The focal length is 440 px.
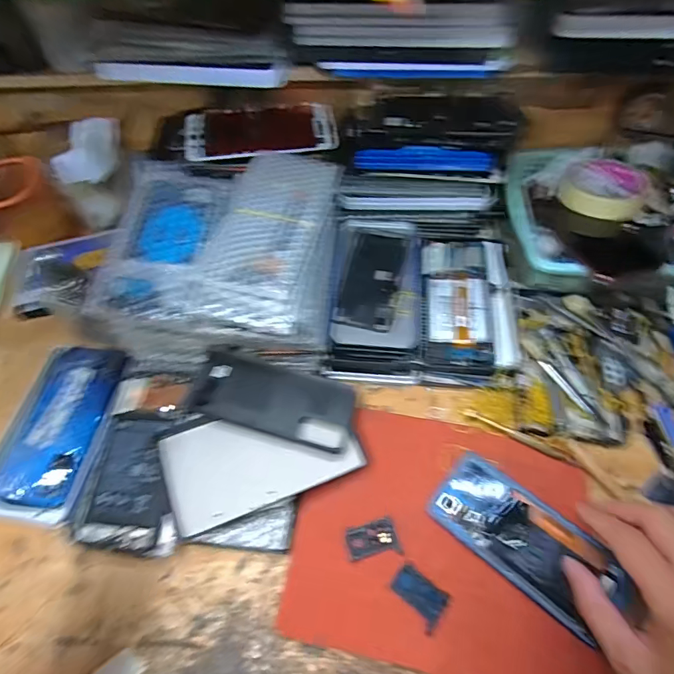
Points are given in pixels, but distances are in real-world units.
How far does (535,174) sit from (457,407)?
30.6 cm

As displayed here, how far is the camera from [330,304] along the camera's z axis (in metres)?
0.457

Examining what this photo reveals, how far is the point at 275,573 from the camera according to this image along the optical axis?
370mm

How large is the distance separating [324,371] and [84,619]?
0.969ft

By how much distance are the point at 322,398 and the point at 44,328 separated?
1.167ft

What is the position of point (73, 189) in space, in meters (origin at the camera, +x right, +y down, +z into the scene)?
(-0.312, -0.175, 0.516)

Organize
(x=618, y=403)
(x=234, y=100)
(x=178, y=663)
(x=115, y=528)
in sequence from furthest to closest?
(x=234, y=100), (x=618, y=403), (x=115, y=528), (x=178, y=663)

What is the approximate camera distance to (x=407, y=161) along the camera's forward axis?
461 mm

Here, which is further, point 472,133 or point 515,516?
point 472,133

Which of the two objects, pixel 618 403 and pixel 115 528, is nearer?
pixel 115 528

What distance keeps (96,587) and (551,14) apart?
23.97 inches

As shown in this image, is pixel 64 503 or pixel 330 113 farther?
pixel 330 113

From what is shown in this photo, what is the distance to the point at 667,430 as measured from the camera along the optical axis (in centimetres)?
39.6

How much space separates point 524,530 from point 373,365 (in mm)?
199

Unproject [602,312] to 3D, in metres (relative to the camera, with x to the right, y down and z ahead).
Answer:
(0.285, -0.026, 0.467)

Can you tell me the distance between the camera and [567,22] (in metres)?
0.345

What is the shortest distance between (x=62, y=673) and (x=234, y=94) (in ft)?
1.786

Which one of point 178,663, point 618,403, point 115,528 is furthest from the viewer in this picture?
point 618,403

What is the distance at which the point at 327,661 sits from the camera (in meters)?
0.337

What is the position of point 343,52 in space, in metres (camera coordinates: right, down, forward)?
(0.006, -0.253, 0.388)

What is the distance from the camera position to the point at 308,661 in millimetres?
337

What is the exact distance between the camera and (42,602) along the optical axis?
1.200ft

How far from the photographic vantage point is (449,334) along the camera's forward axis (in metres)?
0.448
